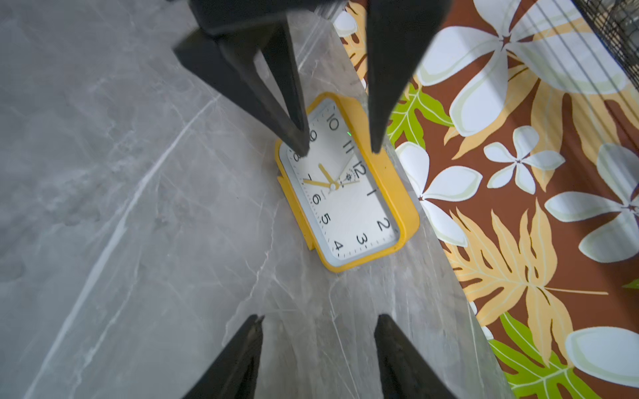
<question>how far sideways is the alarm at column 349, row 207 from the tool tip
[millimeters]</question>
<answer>Roughly 26 millimeters to the right.</answer>
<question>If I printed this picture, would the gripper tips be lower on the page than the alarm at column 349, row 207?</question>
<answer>Yes.</answer>
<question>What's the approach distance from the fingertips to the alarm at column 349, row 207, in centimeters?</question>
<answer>About 11.2 centimeters, forward only.</answer>
